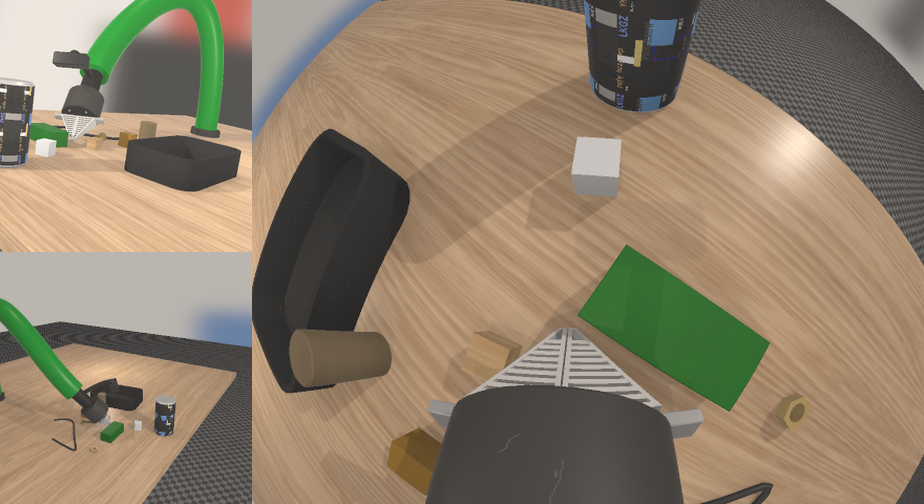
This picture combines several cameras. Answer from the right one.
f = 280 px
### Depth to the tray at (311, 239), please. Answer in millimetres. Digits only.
169

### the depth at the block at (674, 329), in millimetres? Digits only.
113

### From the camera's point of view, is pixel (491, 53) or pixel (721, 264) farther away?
pixel (491, 53)

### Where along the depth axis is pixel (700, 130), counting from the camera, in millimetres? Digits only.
169

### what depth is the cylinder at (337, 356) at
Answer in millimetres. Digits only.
97

